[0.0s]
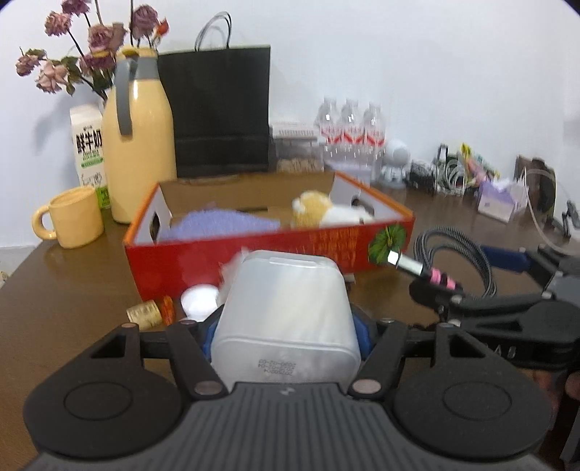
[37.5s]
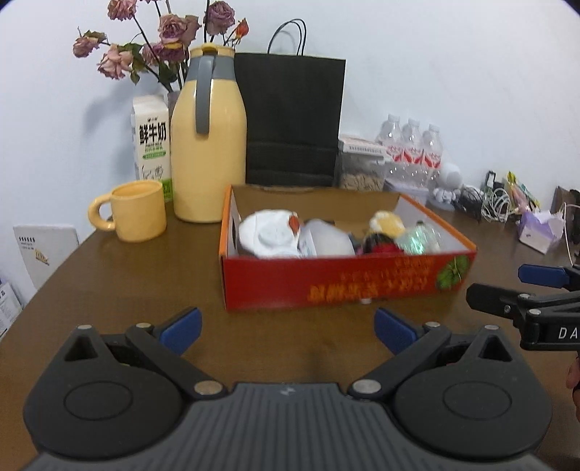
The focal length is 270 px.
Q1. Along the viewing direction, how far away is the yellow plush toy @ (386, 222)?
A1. roughly 38.5 cm

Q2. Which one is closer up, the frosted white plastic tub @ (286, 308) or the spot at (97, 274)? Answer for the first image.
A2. the frosted white plastic tub @ (286, 308)

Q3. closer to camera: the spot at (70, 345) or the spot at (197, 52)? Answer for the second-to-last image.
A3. the spot at (70, 345)

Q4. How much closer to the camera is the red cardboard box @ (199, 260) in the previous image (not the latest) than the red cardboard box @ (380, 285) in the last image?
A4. 4.6 cm

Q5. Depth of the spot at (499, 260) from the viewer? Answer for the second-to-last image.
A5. roughly 18.9 cm

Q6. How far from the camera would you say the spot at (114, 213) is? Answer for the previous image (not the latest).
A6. roughly 42.0 cm

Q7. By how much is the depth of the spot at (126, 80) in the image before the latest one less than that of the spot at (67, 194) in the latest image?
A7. 37.3 cm

